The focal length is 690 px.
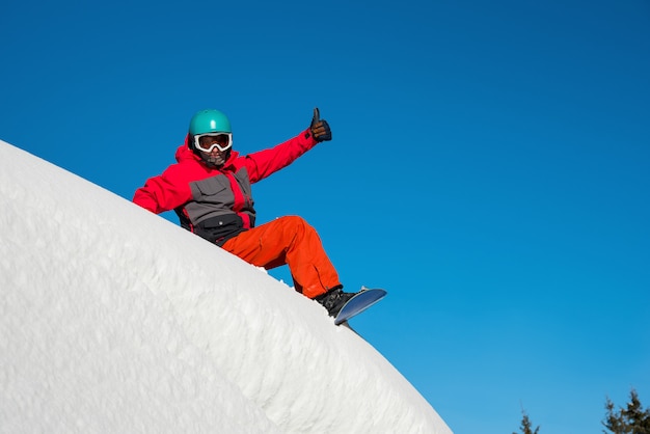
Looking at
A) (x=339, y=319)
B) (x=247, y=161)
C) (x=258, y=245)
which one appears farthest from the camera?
(x=247, y=161)

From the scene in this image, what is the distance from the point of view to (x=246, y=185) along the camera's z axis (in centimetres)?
644

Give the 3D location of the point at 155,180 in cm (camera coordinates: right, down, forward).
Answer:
(-146, -32, 597)

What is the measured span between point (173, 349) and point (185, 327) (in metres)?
0.17

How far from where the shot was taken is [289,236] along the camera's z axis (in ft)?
17.8

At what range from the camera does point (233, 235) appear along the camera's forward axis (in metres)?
5.95

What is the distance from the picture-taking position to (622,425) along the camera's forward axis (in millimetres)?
34812

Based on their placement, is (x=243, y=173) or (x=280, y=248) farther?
(x=243, y=173)

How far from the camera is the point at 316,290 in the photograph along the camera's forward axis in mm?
5168

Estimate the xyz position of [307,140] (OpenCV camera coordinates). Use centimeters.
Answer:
(-17, -77, 696)

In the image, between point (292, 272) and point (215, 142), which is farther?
point (215, 142)

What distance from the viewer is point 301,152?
275 inches

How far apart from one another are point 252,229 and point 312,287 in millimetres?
807

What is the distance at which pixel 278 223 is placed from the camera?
549cm

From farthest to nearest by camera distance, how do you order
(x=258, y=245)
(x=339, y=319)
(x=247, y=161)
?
(x=247, y=161) > (x=258, y=245) > (x=339, y=319)

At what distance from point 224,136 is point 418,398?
309 cm

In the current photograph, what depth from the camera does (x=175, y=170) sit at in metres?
6.14

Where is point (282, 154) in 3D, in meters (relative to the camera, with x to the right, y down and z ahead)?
(-0.42, -0.63, 6.91)

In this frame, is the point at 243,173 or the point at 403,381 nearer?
the point at 403,381

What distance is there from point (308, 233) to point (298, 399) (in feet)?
6.52

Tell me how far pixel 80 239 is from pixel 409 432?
242cm

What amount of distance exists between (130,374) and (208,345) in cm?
59

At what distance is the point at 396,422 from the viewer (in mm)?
4184
